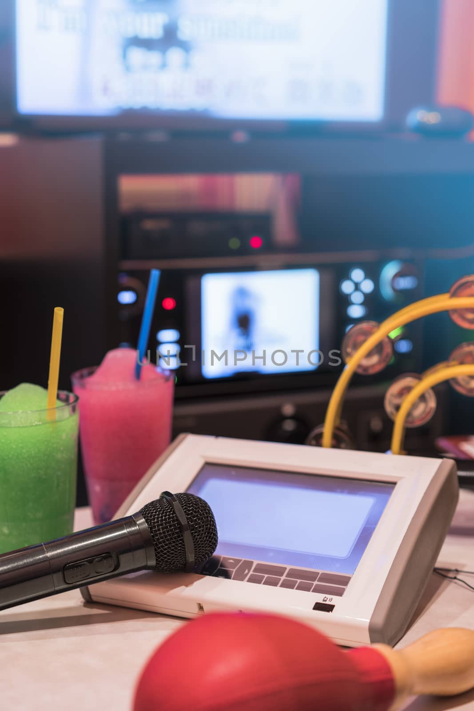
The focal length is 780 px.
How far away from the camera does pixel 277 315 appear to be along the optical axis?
1.76 m

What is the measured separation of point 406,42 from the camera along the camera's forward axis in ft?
7.54

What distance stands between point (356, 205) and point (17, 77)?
2.89 feet

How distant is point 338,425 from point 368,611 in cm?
31

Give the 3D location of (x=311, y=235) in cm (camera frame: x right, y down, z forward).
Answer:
(21, -33, 215)

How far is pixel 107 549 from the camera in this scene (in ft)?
2.24

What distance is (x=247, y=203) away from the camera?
2.37 meters

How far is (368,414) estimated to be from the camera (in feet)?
6.12

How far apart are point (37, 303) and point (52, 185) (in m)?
0.25

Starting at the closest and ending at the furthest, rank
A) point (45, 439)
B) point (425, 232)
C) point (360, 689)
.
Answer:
point (360, 689) → point (45, 439) → point (425, 232)

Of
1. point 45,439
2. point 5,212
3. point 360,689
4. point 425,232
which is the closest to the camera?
point 360,689

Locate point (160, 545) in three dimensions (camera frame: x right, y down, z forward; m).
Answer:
(-0.07, 0.17, 0.69)

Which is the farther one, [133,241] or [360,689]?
[133,241]

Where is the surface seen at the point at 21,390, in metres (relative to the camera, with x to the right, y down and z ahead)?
(-0.22, 0.04, 0.79)

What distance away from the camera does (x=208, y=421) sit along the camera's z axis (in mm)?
1727

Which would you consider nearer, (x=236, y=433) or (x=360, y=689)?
(x=360, y=689)

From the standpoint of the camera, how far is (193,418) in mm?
1711

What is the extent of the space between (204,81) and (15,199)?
0.55 metres

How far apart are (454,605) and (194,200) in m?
1.78

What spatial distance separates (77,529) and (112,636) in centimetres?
27

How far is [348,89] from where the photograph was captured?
1958mm

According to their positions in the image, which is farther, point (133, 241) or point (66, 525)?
point (133, 241)

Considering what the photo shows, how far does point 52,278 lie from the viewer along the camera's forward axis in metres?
1.63
